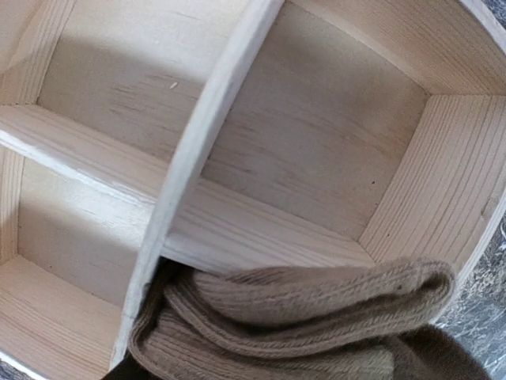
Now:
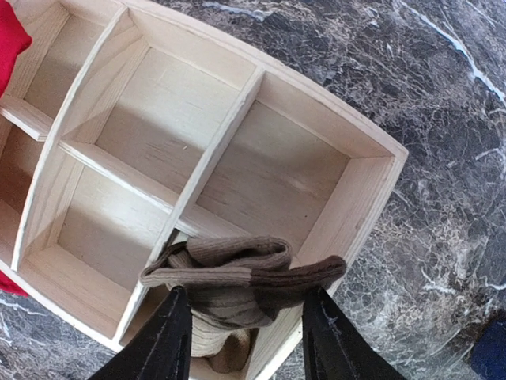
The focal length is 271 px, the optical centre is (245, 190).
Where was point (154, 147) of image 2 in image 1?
[123, 92]
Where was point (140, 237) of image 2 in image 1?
[121, 236]
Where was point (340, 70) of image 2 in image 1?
out of view
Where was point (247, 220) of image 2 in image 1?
[286, 195]
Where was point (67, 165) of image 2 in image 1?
out of view
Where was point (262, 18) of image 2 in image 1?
out of view
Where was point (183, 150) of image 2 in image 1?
[170, 89]
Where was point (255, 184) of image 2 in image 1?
[297, 136]
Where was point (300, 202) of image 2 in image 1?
[364, 161]
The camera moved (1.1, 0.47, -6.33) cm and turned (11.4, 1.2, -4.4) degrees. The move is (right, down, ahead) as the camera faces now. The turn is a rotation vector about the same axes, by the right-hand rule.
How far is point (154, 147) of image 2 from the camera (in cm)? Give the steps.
Match in image 1: (123, 92)
Lens distortion: too large to triangulate
Depth: about 15.3 cm
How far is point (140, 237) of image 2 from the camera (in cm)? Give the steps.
Match in image 1: (121, 236)
Lens distortion: too large to triangulate
Depth: about 15.8 cm
